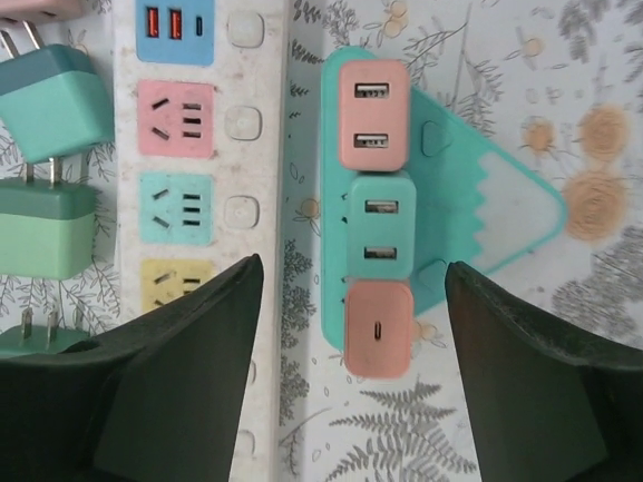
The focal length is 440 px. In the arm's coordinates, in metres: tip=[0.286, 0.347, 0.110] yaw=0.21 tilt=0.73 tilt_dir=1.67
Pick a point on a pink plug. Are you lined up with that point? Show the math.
Pink plug: pixel (374, 87)
Where the gripper would land if lowered vertically: (349, 255)
Gap right in the image ~ 0.008 m
Gap up in the image ~ 0.063 m
Image right, in the arm's axes = (cos(yaw), sin(yaw)) = (cos(0.21), sin(0.21)) = (0.978, 0.208)
Image up, in the arm's axes = (-sin(yaw), cos(yaw)) = (-0.208, 0.978)
Move = gap right * image right + gap up * image up = 0.008 * (0.978, 0.208) + 0.063 * (-0.208, 0.978) = (-0.005, 0.063) m
New position = tip + move = (0.286, 0.347) + (-0.005, 0.063) = (0.281, 0.410) m
Distance to move = sqrt((-0.005)**2 + 0.063**2) = 0.063 m
Lined up (within 0.02 m)? 0.063 >= 0.02, so no
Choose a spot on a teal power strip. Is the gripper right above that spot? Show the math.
Teal power strip: pixel (444, 169)
Where the gripper would land if lowered vertically: (349, 255)
Gap right in the image ~ 0.046 m
Gap up in the image ~ 0.031 m
Image right, in the arm's axes = (cos(yaw), sin(yaw)) = (cos(0.21), sin(0.21)) = (0.978, 0.208)
Image up, in the arm's axes = (-sin(yaw), cos(yaw)) = (-0.208, 0.978)
Move = gap right * image right + gap up * image up = 0.046 * (0.978, 0.208) + 0.031 * (-0.208, 0.978) = (0.039, 0.040) m
New position = tip + move = (0.286, 0.347) + (0.039, 0.040) = (0.325, 0.387) m
Distance to move = sqrt(0.039**2 + 0.040**2) = 0.056 m
Lined up (within 0.02 m)? 0.056 >= 0.02, so no
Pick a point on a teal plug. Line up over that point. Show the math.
Teal plug: pixel (56, 104)
Where the gripper would land if lowered vertically: (349, 255)
Gap right in the image ~ -0.131 m
Gap up in the image ~ 0.061 m
Image right, in the arm's axes = (cos(yaw), sin(yaw)) = (cos(0.21), sin(0.21)) = (0.978, 0.208)
Image up, in the arm's axes = (-sin(yaw), cos(yaw)) = (-0.208, 0.978)
Move = gap right * image right + gap up * image up = -0.131 * (0.978, 0.208) + 0.061 * (-0.208, 0.978) = (-0.141, 0.032) m
New position = tip + move = (0.286, 0.347) + (-0.141, 0.032) = (0.145, 0.379) m
Distance to move = sqrt((-0.141)**2 + 0.032**2) = 0.145 m
Already lined up (within 0.02 m)? 0.145 >= 0.02, so no
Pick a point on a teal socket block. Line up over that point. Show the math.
Teal socket block: pixel (382, 198)
Where the gripper would land if lowered vertically: (349, 255)
Gap right in the image ~ 0.012 m
Gap up in the image ~ 0.022 m
Image right, in the arm's axes = (cos(yaw), sin(yaw)) = (cos(0.21), sin(0.21)) = (0.978, 0.208)
Image up, in the arm's axes = (-sin(yaw), cos(yaw)) = (-0.208, 0.978)
Move = gap right * image right + gap up * image up = 0.012 * (0.978, 0.208) + 0.022 * (-0.208, 0.978) = (0.007, 0.024) m
New position = tip + move = (0.286, 0.347) + (0.007, 0.024) = (0.293, 0.371) m
Distance to move = sqrt(0.007**2 + 0.024**2) = 0.025 m
Already lined up (within 0.02 m)? 0.025 >= 0.02, so no
